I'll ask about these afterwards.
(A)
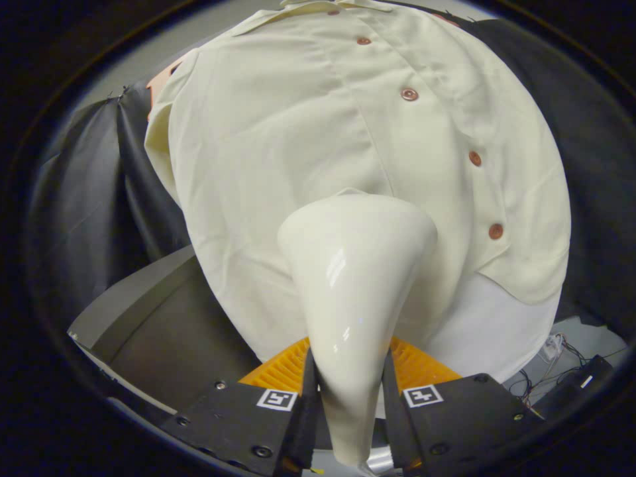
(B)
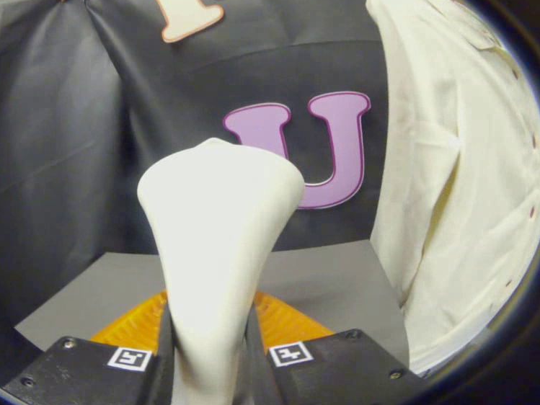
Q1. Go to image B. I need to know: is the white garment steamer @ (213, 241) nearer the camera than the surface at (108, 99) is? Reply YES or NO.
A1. YES.

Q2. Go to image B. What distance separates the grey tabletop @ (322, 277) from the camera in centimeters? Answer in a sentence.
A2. From where the picture was taken, the grey tabletop @ (322, 277) is about 30.7 cm away.

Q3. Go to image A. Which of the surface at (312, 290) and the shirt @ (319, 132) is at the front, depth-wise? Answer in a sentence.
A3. Of the surface at (312, 290) and the shirt @ (319, 132), the lower depth value goes to the surface at (312, 290).

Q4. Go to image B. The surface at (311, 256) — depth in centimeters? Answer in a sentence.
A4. The range from the camera to the surface at (311, 256) is 35.9 cm.

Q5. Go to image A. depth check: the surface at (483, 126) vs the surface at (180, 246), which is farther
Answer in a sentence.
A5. For the surface at (483, 126) versus the surface at (180, 246), the deeper object is the surface at (180, 246).

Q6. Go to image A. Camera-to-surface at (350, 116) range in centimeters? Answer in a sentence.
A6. From where the picture was taken, the surface at (350, 116) is about 13.5 cm away.

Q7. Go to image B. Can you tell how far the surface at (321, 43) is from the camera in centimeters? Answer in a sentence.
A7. The distance from the camera to the surface at (321, 43) is 39.3 cm.

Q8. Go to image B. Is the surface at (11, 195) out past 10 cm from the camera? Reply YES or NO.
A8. YES.

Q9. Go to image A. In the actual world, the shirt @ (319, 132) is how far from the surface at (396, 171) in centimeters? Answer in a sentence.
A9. The distance of the shirt @ (319, 132) from the surface at (396, 171) is about 6.4 cm.

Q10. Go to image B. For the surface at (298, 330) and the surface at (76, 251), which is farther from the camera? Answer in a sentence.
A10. Depth comparison of the surface at (298, 330) and the surface at (76, 251): the farther is the surface at (76, 251).

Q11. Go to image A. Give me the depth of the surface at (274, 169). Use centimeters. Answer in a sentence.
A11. The distance between the lens and the surface at (274, 169) is 15.3 cm.

